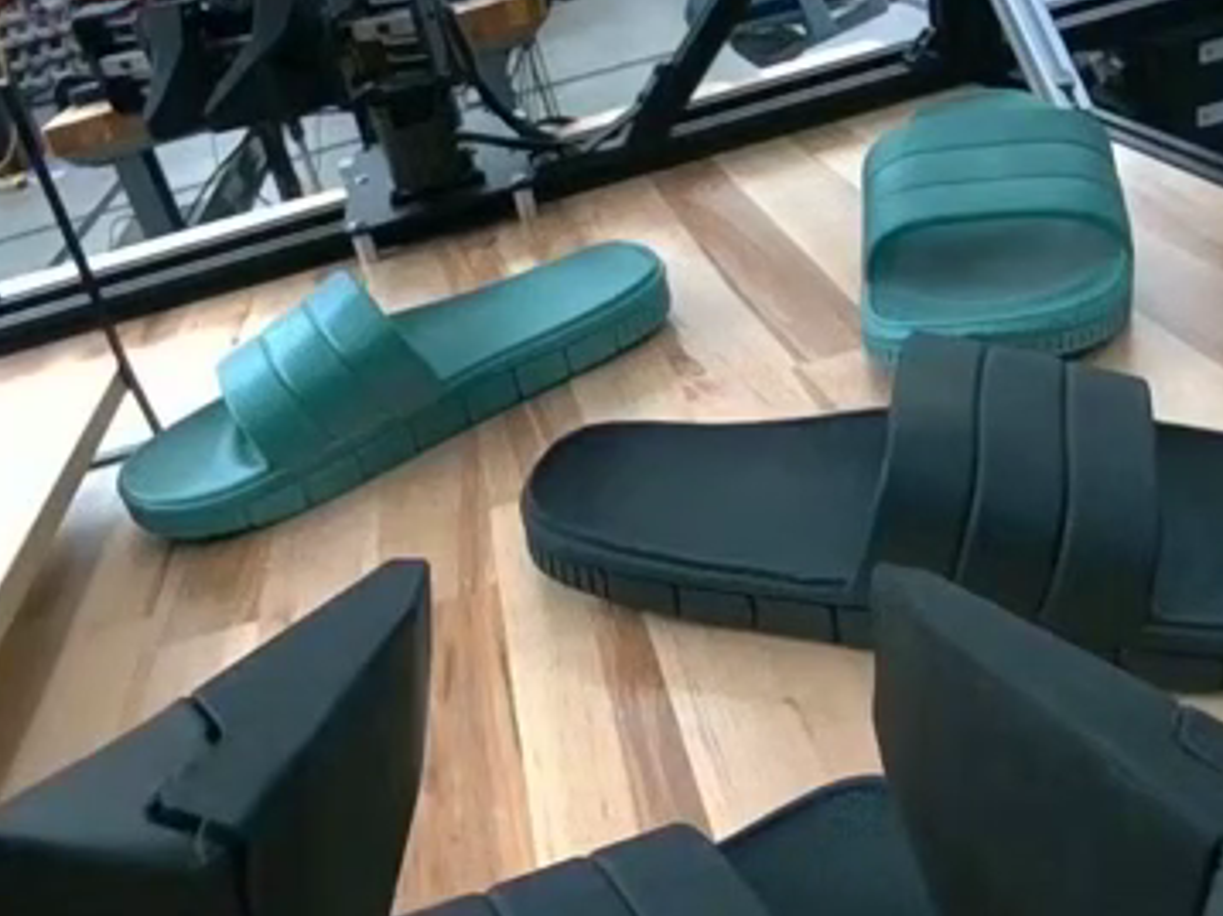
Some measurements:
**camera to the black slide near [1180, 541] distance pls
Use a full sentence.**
From the viewpoint of this photo, the black slide near [1180, 541] is 0.294 m away.

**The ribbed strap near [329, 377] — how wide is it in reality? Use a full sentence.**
The width across the ribbed strap near [329, 377] works out to 0.072 m.

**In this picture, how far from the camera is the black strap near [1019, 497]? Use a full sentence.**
From the viewpoint of this photo, the black strap near [1019, 497] is 0.286 m away.

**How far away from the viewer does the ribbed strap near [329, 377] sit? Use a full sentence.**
The ribbed strap near [329, 377] sits 0.451 m from the camera.

